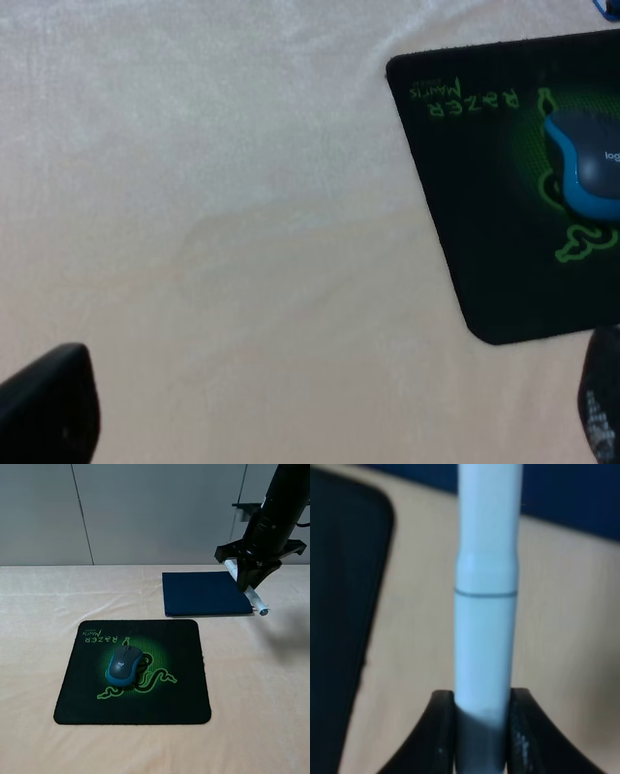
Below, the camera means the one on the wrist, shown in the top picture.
Query: How far must the arm move sideways so the gripper is aligned with the mouse at (x=586, y=160)? Roughly is fine. Spell it out.
Result: one hundred seventy-five millimetres to the right
Query: Find the depth of the mouse at (x=586, y=160). Roughly is fine. Spell it out.
Result: three hundred eighty-seven millimetres
